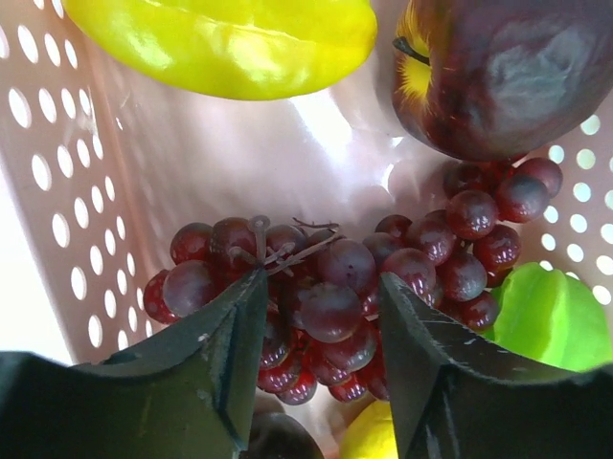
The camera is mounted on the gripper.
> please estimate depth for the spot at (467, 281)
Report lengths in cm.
16.8 cm.
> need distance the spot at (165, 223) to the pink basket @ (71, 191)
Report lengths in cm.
6.3 cm.
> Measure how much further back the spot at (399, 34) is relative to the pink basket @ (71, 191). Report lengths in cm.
3.5 cm.
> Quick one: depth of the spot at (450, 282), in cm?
16.9 cm.
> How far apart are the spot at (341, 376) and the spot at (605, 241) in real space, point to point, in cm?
12.7 cm.
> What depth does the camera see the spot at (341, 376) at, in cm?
16.8 cm.
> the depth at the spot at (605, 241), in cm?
17.3 cm.
